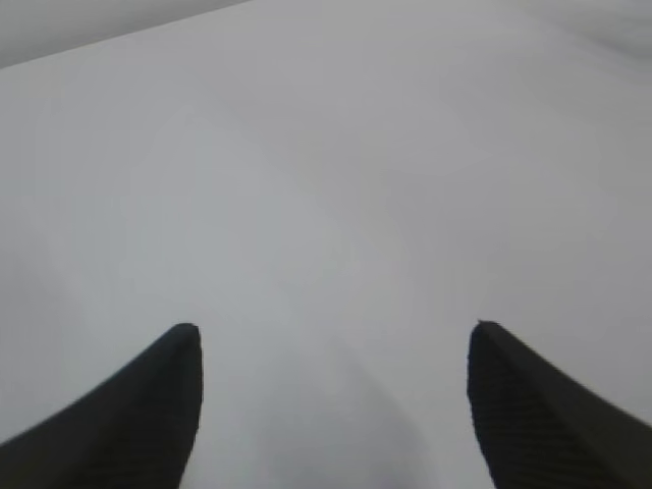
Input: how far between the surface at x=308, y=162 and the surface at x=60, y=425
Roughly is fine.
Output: roughly 20 centimeters
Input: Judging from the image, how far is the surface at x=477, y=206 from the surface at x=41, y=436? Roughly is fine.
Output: roughly 20 centimeters
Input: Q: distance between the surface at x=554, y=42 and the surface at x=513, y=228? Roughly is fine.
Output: roughly 20 centimeters
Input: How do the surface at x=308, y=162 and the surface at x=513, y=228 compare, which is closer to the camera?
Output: the surface at x=513, y=228
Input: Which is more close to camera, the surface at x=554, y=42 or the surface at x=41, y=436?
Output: the surface at x=41, y=436
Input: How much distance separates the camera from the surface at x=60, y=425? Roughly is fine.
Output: roughly 7 centimeters
